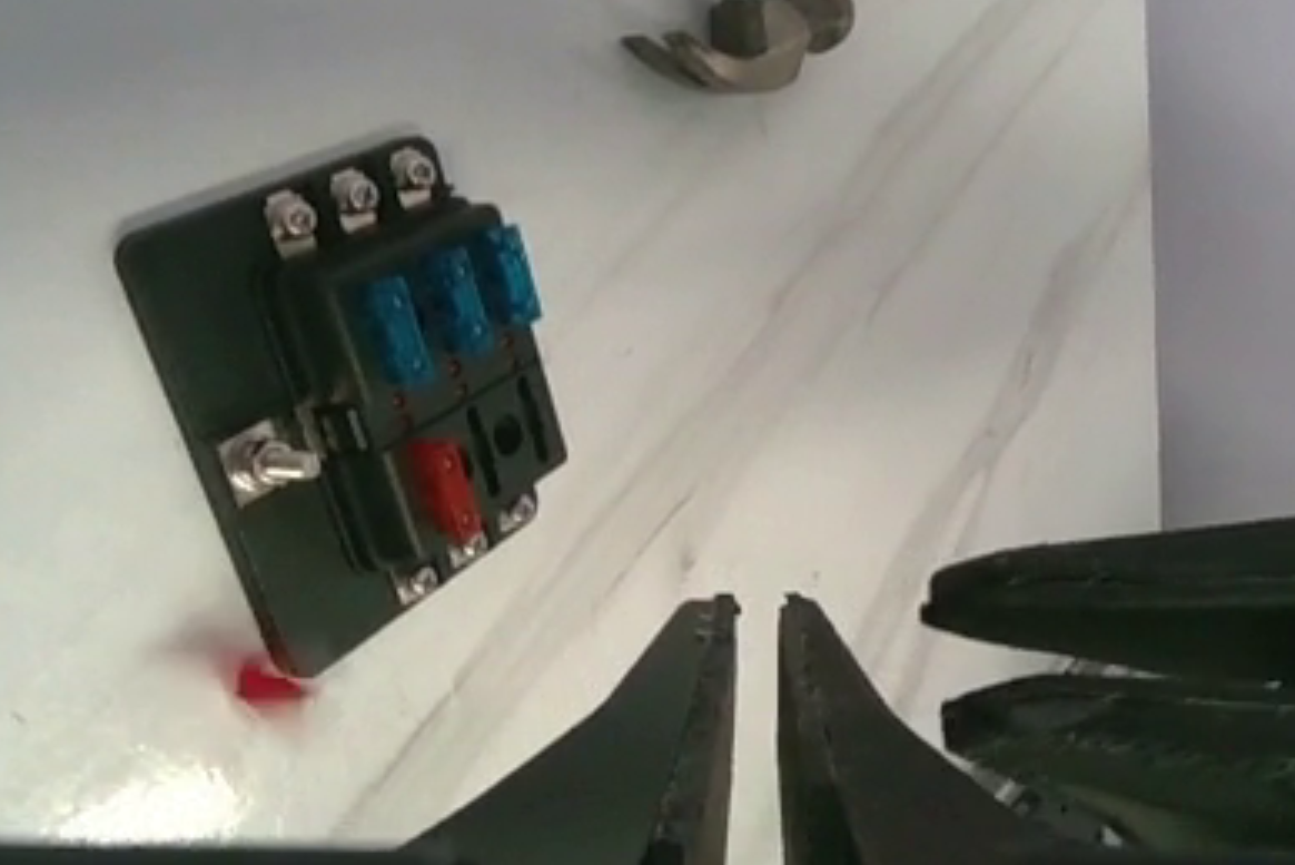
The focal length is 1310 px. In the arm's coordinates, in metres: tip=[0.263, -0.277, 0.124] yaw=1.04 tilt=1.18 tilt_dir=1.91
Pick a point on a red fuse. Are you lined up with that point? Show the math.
Red fuse: at (438, 465)
Where the gripper would land if lowered straight down: (115, 531)
Gap right in the image: about 0.044 m
Gap up in the image: about 0.008 m
Image right, in the arm's axes = (cos(yaw), sin(yaw)) = (cos(1.04), sin(1.04)) = (0.506, 0.862)
Image up, in the arm's axes = (-sin(yaw), cos(yaw)) = (-0.862, 0.506)
Move = gap right * image right + gap up * image up = 0.044 * (0.506, 0.862) + 0.008 * (-0.862, 0.506) = (0.015, 0.042) m
New position = tip + move = (0.263, -0.277) + (0.015, 0.042) = (0.278, -0.235) m
Length of the move = sqrt(0.015^2 + 0.042^2) = 0.045 m
Lined up (within 0.02 m)? 0.045 >= 0.02, so no
